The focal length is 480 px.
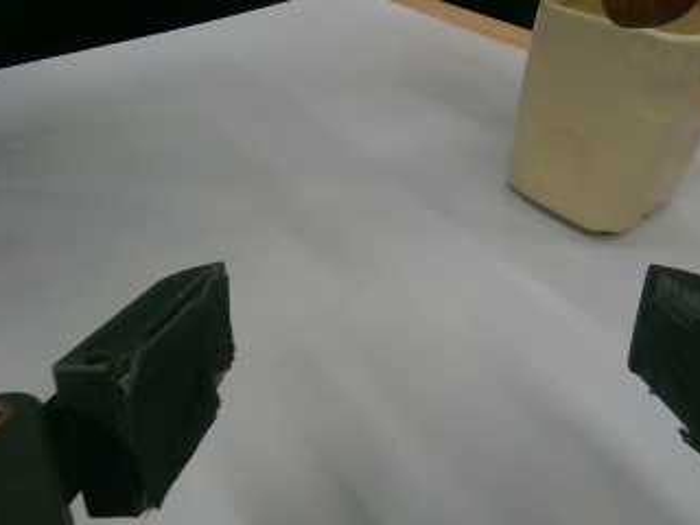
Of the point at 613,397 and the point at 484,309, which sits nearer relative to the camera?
the point at 613,397

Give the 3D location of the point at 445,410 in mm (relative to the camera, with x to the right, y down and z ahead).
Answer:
(39, 60, 190)

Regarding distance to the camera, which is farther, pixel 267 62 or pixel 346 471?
pixel 267 62

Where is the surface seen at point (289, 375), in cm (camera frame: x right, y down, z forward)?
(-2.5, 4.8, 20.7)

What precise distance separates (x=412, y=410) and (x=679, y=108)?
0.174 metres

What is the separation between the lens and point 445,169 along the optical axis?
1.022 feet

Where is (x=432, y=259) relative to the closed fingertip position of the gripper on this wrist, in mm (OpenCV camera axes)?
(28, -8, 141)

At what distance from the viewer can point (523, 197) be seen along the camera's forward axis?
285 millimetres

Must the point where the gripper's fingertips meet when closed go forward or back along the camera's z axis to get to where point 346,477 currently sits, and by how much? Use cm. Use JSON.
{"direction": "forward", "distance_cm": 6.3}

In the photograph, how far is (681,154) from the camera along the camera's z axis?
232 mm

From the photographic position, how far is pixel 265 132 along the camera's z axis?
357mm

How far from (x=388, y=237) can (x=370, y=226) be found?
0.046ft

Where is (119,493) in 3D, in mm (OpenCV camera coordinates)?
(-31, 32, 67)

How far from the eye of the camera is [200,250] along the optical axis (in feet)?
0.879

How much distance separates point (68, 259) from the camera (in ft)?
0.883

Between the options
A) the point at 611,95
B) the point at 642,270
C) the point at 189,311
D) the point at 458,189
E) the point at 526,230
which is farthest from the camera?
the point at 458,189

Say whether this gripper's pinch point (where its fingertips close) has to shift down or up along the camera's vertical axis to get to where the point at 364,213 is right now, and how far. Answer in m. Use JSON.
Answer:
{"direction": "up", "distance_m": 0.036}

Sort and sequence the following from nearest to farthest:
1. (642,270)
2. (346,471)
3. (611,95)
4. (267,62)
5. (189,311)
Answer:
(189,311) < (346,471) < (611,95) < (642,270) < (267,62)

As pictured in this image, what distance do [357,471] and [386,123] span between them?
0.854ft

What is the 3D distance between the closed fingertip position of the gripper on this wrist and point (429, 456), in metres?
0.095

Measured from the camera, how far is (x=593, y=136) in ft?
0.723

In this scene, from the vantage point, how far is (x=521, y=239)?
0.259 metres

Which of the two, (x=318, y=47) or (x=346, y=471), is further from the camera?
(x=318, y=47)

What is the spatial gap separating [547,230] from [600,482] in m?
0.139

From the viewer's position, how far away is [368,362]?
20.9cm

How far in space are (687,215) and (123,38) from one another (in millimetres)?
582

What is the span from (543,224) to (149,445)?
24.7cm
